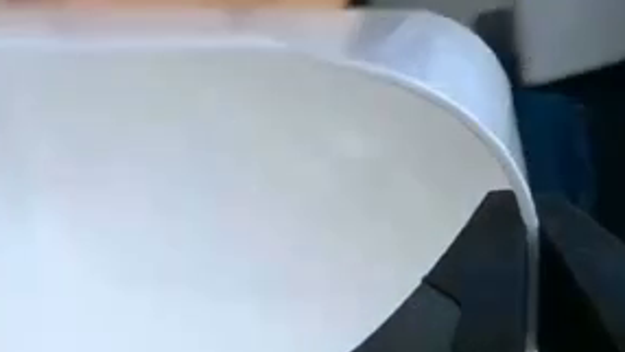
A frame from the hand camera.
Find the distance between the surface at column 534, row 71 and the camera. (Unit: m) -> About 0.656m
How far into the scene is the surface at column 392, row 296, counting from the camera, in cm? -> About 16.1cm
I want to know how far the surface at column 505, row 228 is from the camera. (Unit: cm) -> About 8.7cm
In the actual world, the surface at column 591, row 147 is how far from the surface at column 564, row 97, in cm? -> About 5.8cm
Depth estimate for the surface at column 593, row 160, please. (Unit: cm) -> About 68.3cm
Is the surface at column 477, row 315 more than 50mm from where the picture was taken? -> Yes
